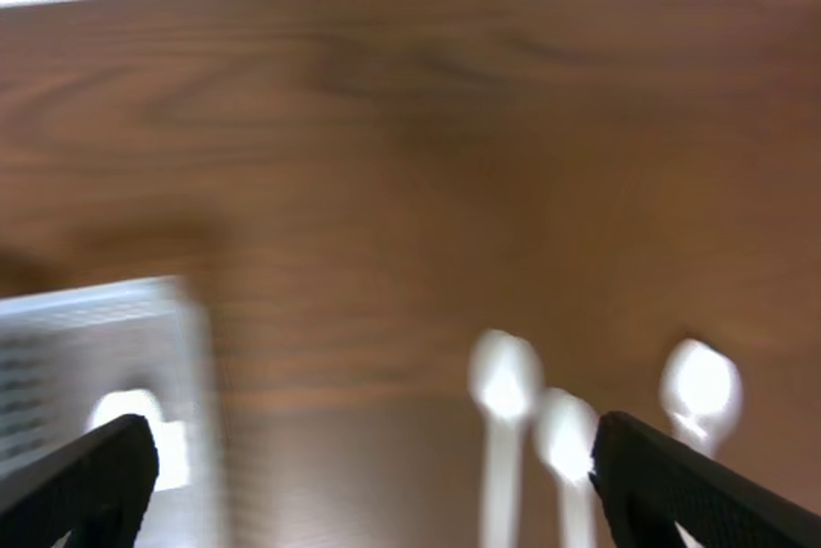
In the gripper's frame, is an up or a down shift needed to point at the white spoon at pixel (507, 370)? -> down
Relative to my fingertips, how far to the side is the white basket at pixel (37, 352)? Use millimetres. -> left 231 millimetres
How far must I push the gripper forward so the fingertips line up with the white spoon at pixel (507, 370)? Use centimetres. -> 23.8 centimetres
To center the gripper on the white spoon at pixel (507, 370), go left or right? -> right
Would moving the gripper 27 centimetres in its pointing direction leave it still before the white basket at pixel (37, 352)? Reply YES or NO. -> NO
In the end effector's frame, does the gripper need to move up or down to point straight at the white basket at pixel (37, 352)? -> down
